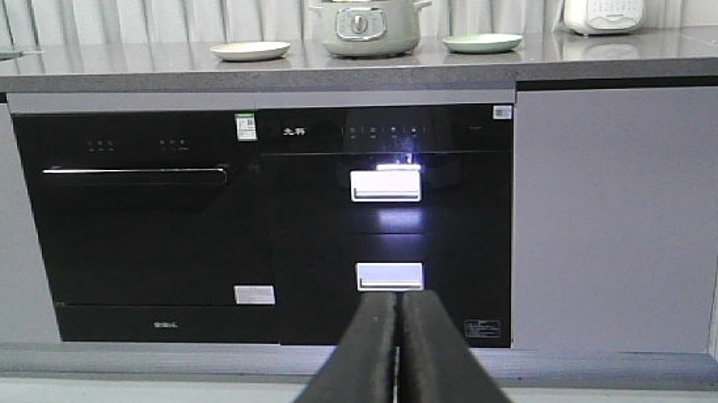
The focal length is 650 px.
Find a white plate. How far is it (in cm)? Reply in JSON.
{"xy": [265, 50], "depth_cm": 157.2}
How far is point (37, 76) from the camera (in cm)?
149.4
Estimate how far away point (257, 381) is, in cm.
170.8
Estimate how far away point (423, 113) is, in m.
1.45
